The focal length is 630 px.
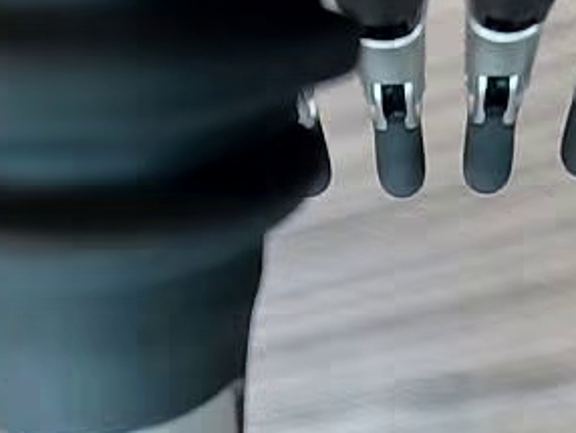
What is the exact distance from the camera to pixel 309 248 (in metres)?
0.685

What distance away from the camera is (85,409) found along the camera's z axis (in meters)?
0.066

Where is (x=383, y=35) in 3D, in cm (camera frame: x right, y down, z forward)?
(1.8, -3.3, 12.1)

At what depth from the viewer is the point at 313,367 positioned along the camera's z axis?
2.101 ft

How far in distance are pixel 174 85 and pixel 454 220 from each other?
606 millimetres

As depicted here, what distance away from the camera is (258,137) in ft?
0.217

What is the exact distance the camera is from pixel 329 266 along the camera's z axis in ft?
2.195

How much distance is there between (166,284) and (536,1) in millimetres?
87

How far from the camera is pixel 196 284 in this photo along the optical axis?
63 millimetres

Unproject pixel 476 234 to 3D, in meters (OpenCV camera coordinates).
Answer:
(0.188, 0.017, 0.620)

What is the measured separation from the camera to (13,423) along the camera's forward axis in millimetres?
69

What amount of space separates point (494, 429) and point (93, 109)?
0.579 metres

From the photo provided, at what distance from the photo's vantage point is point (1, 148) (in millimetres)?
54

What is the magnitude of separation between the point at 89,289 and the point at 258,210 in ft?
0.061

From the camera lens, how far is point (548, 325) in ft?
1.858

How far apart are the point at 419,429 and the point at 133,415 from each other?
562 millimetres

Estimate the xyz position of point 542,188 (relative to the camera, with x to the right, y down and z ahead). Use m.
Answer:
(0.251, -0.028, 0.611)

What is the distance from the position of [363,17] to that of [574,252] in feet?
1.827
